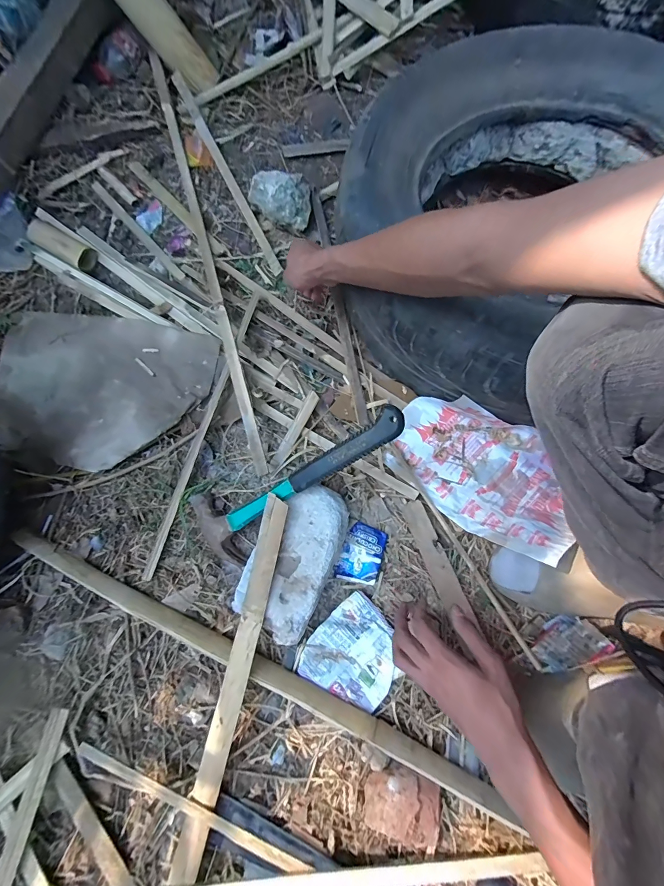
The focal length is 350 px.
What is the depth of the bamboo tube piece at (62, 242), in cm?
63.2
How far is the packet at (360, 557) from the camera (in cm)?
53.1
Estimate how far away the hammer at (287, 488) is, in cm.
47.5
